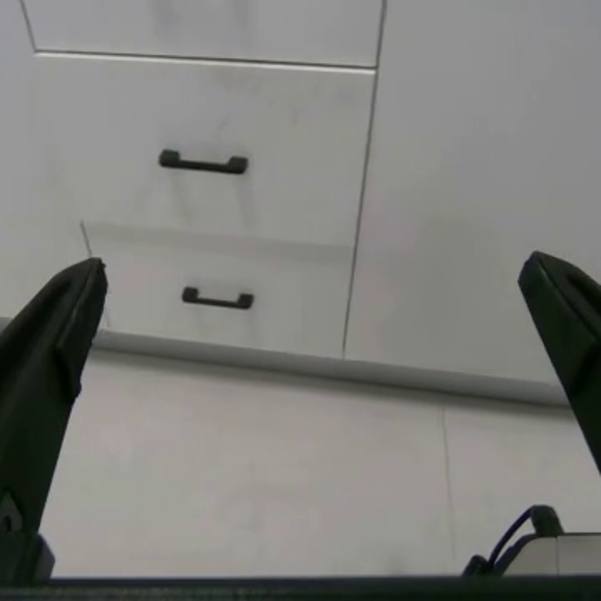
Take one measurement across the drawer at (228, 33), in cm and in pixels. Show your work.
Actual span ≈ 36.0 cm
Opposite edges: (32, 33), (378, 33)
Span in the image = 378 - 32 = 346 px
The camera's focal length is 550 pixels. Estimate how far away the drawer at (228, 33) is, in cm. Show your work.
Depth = focal length · actual span / span in the image = 550 · 36.0 / 346 = 57.2 cm
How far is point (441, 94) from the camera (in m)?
0.546
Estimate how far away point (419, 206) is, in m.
0.628
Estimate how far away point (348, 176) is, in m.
0.613
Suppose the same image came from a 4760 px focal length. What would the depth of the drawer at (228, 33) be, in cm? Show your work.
Depth = focal length · actual span / span in the image = 4760 · 36.0 / 346 = 495.3 cm
